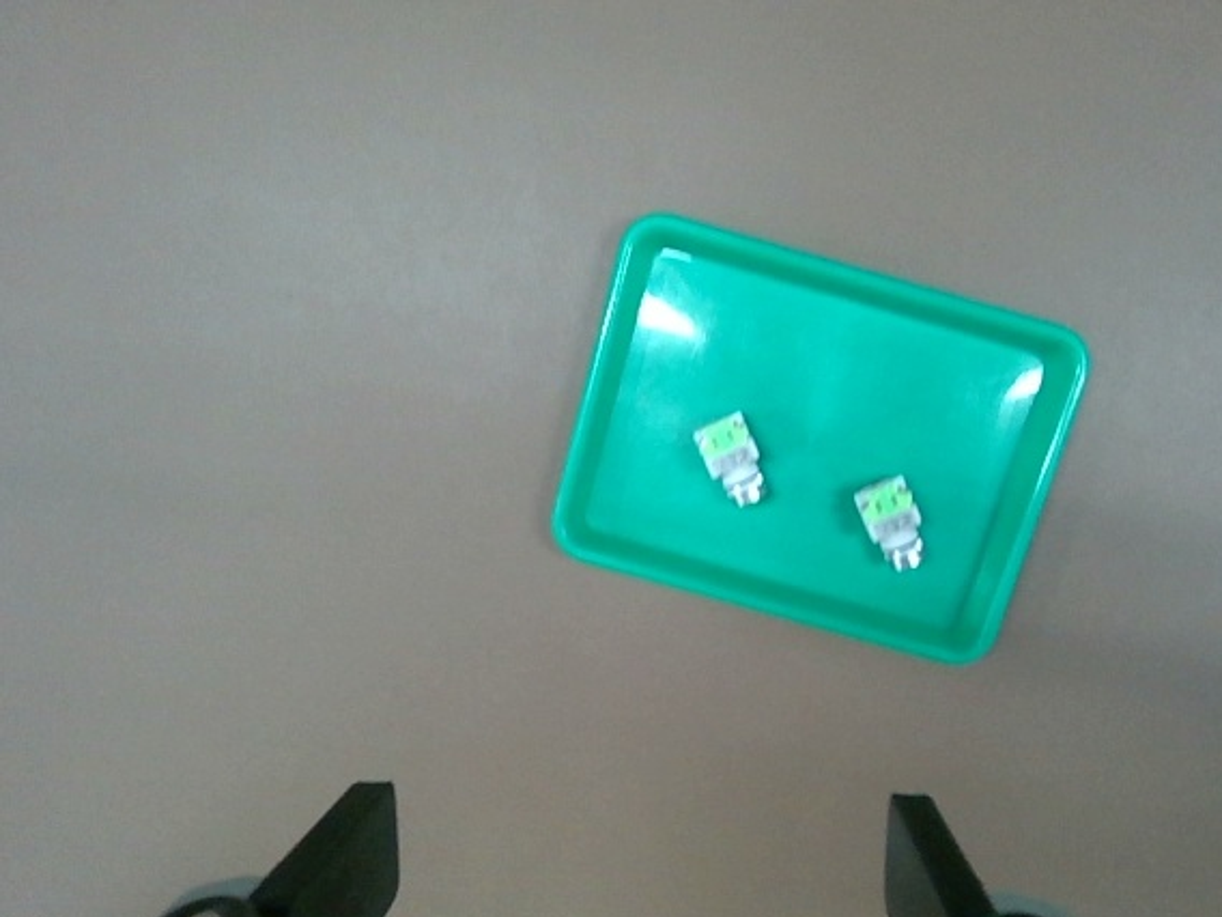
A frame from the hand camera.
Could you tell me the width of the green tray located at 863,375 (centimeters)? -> 33.6 centimetres
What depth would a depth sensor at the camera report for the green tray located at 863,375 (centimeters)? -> 60.7 centimetres
